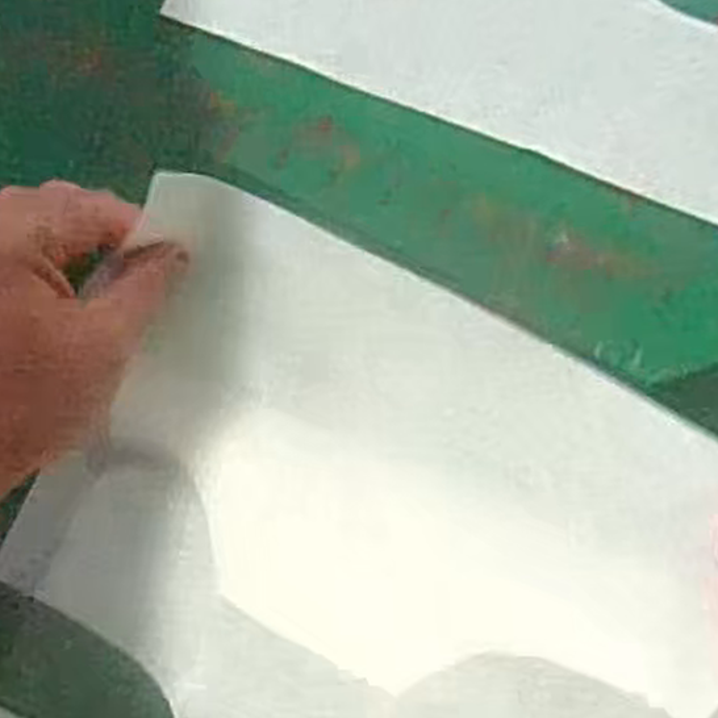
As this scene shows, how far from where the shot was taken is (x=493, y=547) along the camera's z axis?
470 millimetres

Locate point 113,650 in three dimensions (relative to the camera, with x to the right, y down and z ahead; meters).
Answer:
(-0.107, 0.126, 0.456)

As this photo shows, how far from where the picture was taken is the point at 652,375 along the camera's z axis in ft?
1.741

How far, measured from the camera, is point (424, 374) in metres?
0.462

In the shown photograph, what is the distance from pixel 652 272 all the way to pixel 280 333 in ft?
0.679

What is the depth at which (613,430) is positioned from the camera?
0.451 meters

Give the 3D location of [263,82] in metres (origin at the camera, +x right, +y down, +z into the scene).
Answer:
(-0.052, -0.150, 0.554)

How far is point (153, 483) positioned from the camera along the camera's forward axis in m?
0.471

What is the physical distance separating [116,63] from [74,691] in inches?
12.66

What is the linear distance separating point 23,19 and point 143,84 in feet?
0.264

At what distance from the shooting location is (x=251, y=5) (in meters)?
0.568

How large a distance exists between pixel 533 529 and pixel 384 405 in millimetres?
81

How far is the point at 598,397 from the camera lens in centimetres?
45.0

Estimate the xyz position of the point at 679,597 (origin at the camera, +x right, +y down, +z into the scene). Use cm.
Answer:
(12.8, 9.6, 45.2)

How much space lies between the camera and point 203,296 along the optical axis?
0.458 meters

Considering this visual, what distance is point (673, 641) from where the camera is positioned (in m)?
0.454

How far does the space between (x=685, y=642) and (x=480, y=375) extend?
0.133 metres

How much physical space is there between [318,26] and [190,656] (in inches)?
13.26

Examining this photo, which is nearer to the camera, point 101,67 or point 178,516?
point 178,516

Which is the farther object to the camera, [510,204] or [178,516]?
[510,204]
